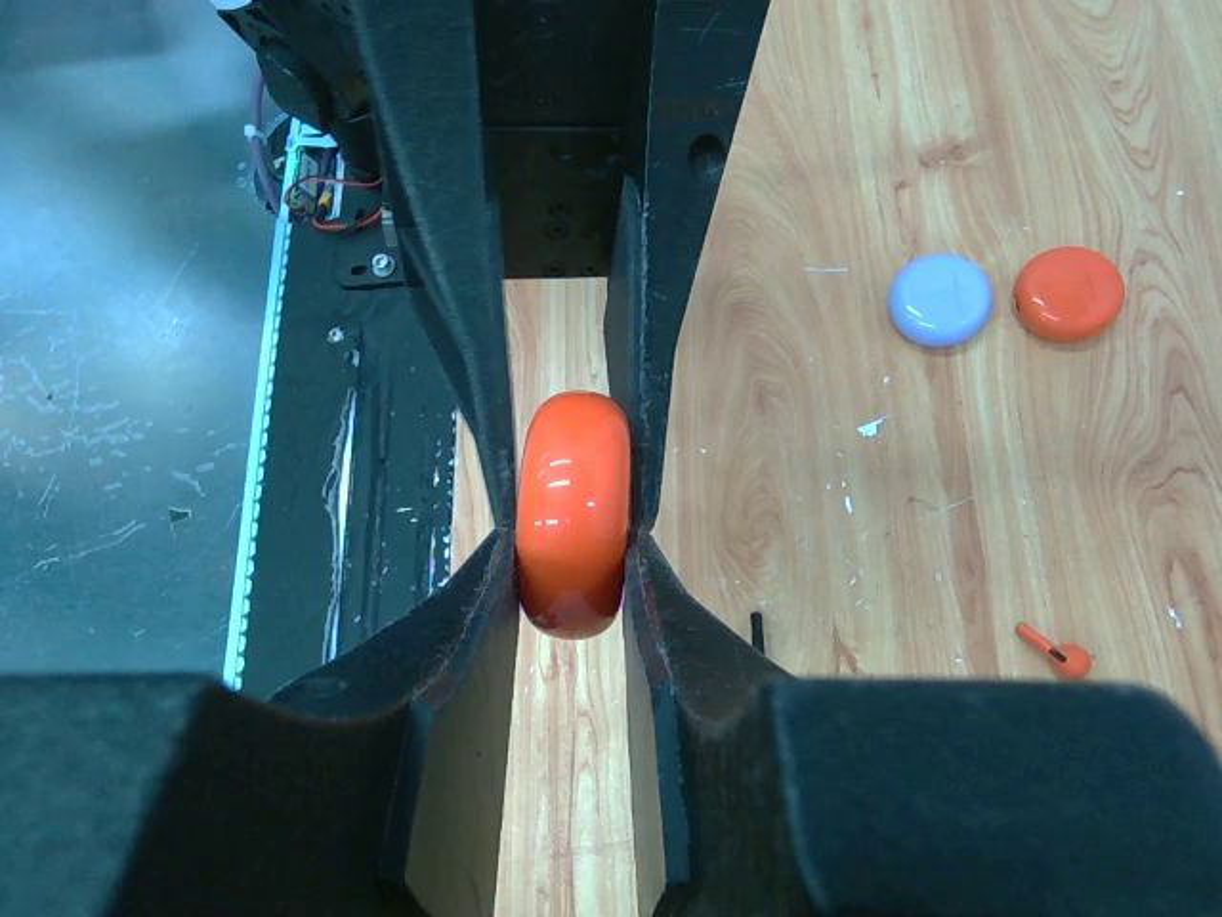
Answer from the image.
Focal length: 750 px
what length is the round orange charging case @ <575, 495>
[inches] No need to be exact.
2 in.
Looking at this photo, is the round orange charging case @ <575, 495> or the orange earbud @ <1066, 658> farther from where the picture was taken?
The orange earbud, by depth.
